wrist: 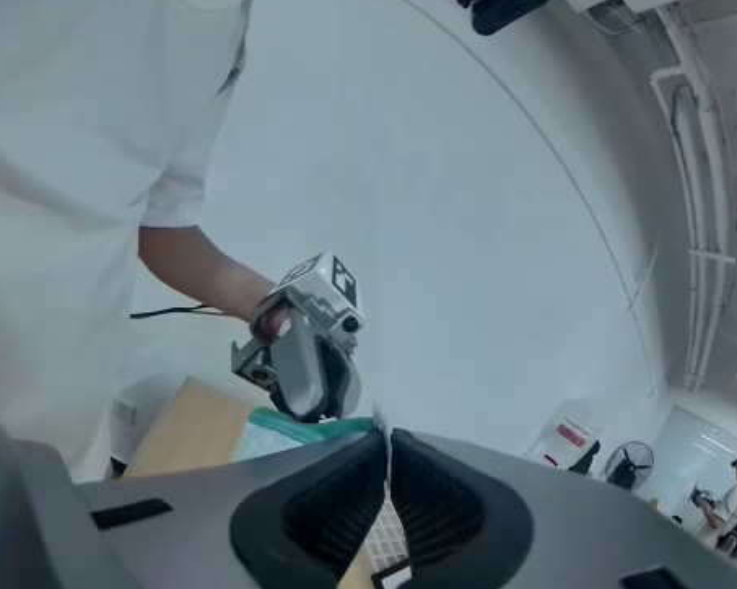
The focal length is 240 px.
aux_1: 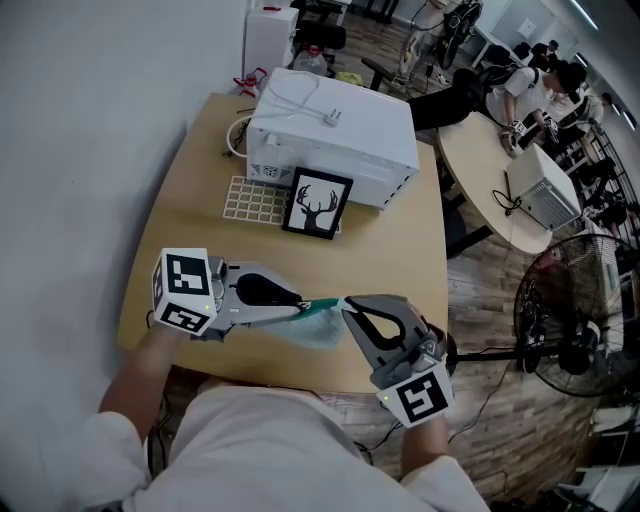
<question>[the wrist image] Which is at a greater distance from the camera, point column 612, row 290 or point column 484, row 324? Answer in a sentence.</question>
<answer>Given point column 612, row 290 and point column 484, row 324, the farther one from the lens is point column 612, row 290.</answer>
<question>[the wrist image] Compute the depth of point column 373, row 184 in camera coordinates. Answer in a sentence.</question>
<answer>The estimated depth of point column 373, row 184 from the camera is 71.2 cm.</answer>
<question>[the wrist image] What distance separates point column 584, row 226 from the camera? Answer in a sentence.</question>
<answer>The distance between the lens and point column 584, row 226 is 99.2 cm.</answer>
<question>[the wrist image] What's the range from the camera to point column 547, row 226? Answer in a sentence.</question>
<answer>Looking through the camera, point column 547, row 226 is about 92.1 cm away.</answer>
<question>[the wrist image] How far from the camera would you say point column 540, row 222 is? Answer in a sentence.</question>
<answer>Looking through the camera, point column 540, row 222 is about 90.6 cm away.</answer>
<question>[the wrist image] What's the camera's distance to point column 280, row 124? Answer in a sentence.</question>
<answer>Seen from the camera, point column 280, row 124 lies at a depth of 61.5 cm.</answer>
